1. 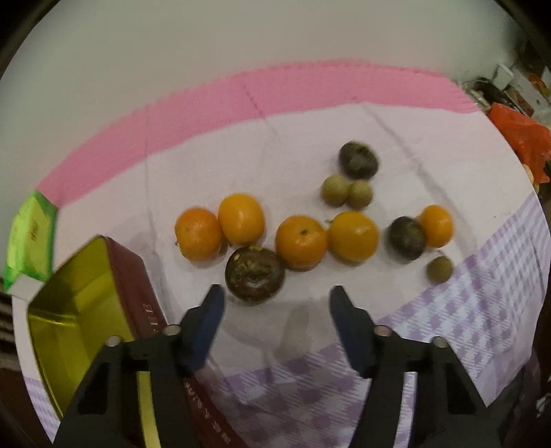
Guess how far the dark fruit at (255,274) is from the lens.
around 13.9 centimetres
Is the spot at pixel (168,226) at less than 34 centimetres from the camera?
yes
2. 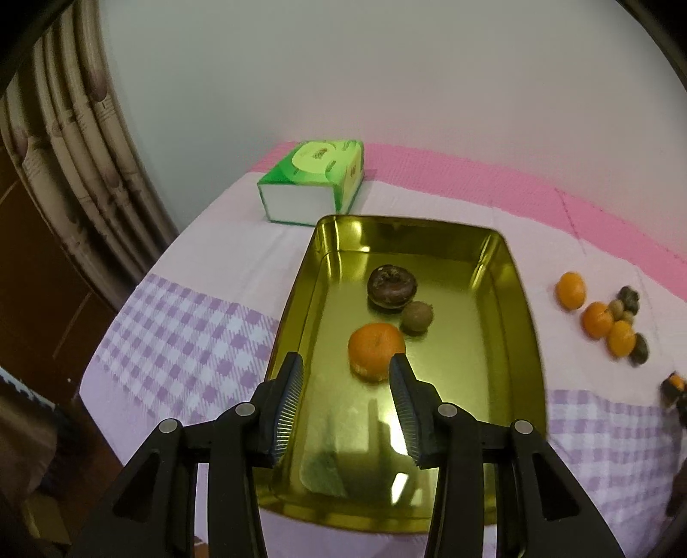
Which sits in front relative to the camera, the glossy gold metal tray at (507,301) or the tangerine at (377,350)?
the tangerine
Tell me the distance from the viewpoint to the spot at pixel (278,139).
around 50.3 centimetres
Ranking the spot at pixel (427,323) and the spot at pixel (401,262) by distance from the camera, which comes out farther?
the spot at pixel (401,262)
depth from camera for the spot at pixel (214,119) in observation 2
around 49.1 centimetres
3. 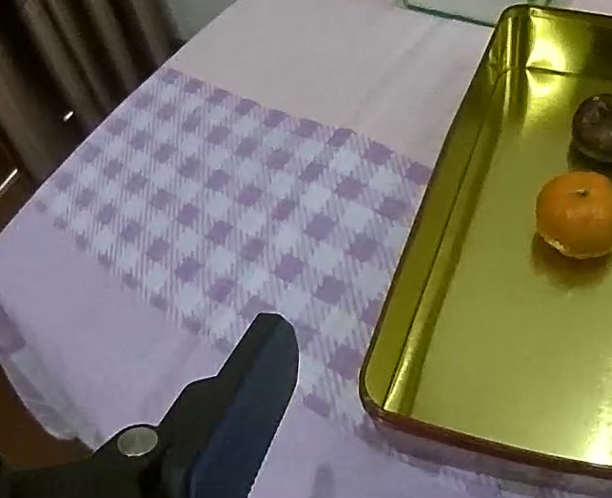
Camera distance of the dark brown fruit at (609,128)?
around 26.1 centimetres
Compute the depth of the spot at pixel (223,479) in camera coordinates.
around 8.6 centimetres
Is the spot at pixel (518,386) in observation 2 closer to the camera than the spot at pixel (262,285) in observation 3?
yes
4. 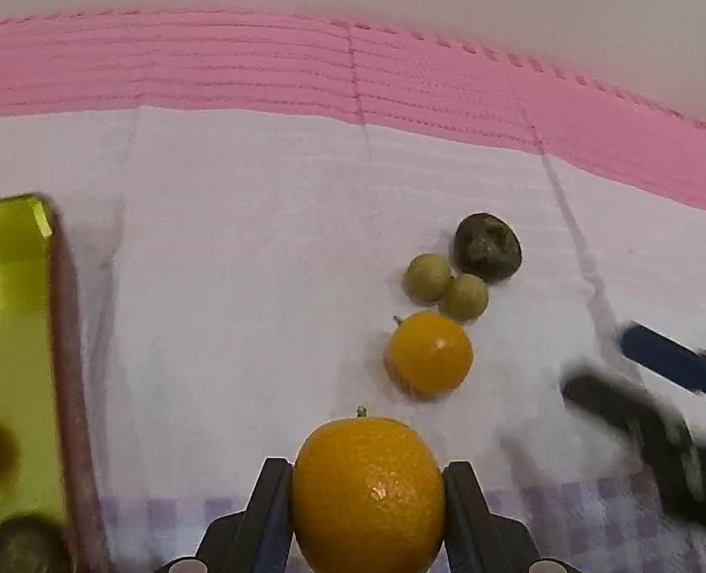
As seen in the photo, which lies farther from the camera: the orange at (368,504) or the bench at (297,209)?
the bench
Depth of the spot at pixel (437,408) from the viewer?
around 24.7 centimetres
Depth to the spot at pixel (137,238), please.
around 26.1 centimetres
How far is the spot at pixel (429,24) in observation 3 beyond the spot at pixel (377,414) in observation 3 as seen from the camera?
around 17.6 centimetres
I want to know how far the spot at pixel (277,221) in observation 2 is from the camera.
around 31.7 centimetres
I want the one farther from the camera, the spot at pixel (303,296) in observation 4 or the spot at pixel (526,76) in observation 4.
the spot at pixel (526,76) in observation 4
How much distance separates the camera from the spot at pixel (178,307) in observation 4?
around 24.4 centimetres
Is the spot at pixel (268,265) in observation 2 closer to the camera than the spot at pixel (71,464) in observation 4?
no
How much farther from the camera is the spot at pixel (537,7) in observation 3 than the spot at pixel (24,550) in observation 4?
13.8 centimetres
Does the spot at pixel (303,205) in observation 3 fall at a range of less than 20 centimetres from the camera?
no
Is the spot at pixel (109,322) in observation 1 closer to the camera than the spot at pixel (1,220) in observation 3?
yes
